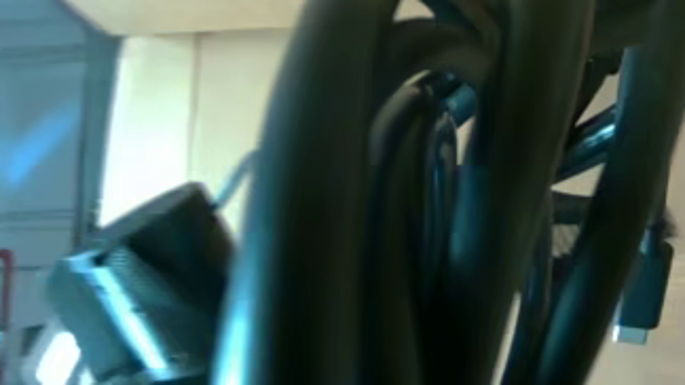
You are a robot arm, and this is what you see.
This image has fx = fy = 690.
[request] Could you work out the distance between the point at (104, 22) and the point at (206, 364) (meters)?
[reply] About 0.898 meters, straight-line.
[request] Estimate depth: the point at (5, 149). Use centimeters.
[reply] Somewhere near 338.8 centimeters.
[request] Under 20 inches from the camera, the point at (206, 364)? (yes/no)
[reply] yes
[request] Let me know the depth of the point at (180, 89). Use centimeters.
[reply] Around 120.1 centimeters.
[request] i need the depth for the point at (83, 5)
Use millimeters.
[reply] Close to 991 millimeters.
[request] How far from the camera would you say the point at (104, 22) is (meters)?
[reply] Roughly 1.048 meters.
